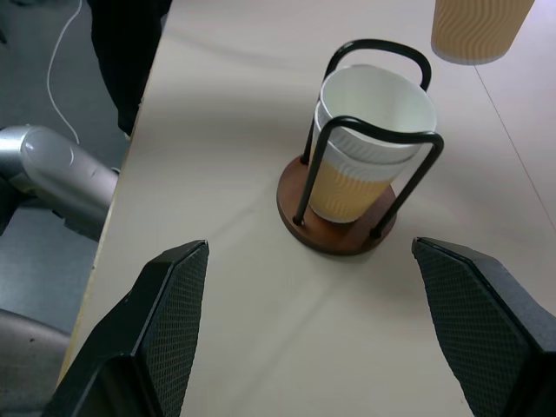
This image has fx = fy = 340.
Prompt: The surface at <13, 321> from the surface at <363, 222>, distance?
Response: Just about 38.8 centimeters.

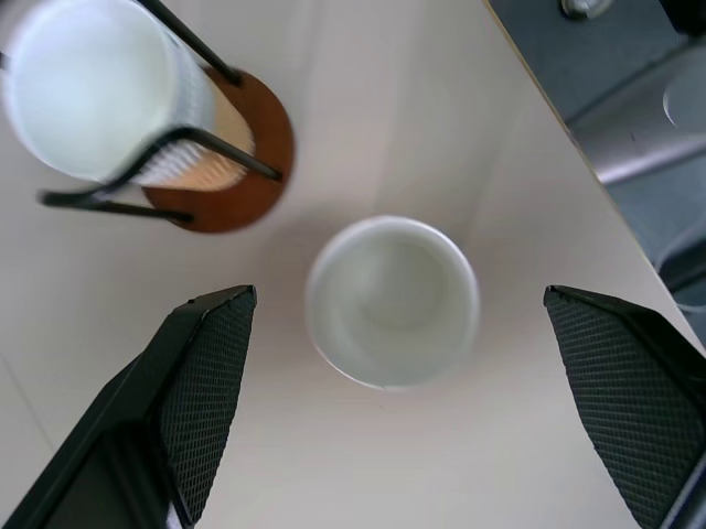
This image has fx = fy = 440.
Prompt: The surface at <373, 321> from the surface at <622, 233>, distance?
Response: Just about 15.0 centimeters.

